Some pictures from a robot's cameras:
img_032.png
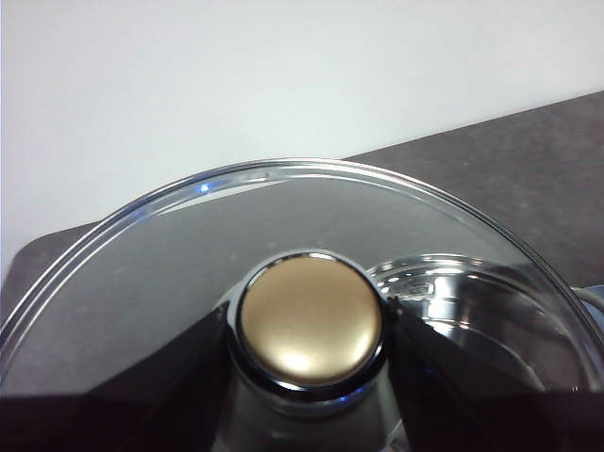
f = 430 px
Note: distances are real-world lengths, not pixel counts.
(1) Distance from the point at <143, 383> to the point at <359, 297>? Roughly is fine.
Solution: Around 52mm.
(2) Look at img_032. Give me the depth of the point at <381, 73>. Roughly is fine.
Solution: 822mm.
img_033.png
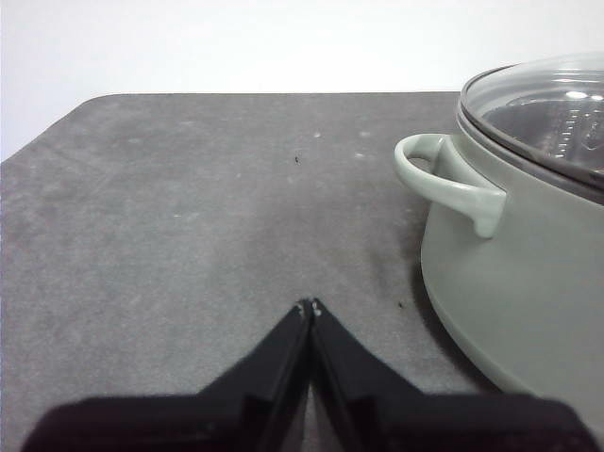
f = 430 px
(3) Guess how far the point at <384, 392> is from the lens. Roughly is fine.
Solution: It's 78mm away.
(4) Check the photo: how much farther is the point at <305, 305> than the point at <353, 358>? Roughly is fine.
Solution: I'd say 32mm.
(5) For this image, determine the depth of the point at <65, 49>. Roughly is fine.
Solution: Maybe 707mm.
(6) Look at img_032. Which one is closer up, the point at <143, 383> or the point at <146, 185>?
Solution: The point at <143, 383>, by the look of it.
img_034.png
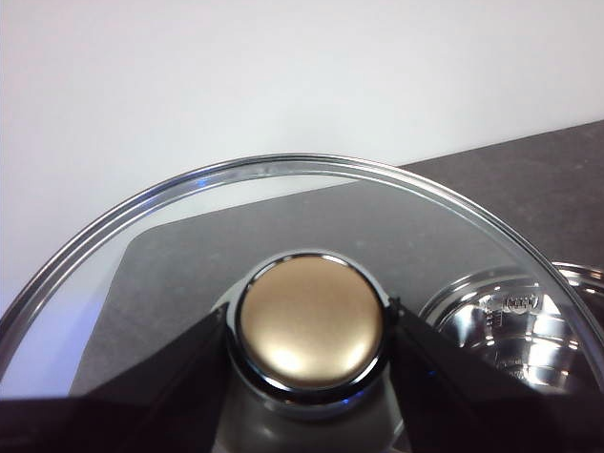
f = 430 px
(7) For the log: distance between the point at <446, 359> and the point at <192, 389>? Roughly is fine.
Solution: About 54mm apart.
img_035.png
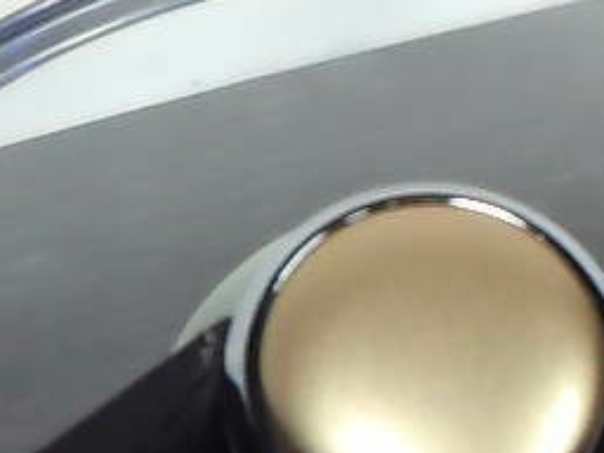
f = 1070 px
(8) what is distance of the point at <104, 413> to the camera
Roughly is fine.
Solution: I'd say 107mm.
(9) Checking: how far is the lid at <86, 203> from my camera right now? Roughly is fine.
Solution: Roughly 801mm from the viewpoint.
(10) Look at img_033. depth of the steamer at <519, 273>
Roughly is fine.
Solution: The camera is 192mm from the steamer at <519, 273>.
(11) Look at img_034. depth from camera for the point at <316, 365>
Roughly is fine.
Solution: It's 95mm away.
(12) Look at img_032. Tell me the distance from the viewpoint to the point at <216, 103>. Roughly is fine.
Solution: About 763mm.
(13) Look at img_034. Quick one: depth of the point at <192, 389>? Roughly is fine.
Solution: The point at <192, 389> sits about 91mm away.
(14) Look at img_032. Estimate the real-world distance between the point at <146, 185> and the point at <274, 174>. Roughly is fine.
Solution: 666mm or so.
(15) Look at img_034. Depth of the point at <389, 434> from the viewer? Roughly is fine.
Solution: Somewhere near 115mm.
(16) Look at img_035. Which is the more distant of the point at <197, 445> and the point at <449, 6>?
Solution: I'd go with the point at <449, 6>.
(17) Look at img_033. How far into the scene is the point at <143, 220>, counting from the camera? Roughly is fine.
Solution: Somewhere near 398mm.
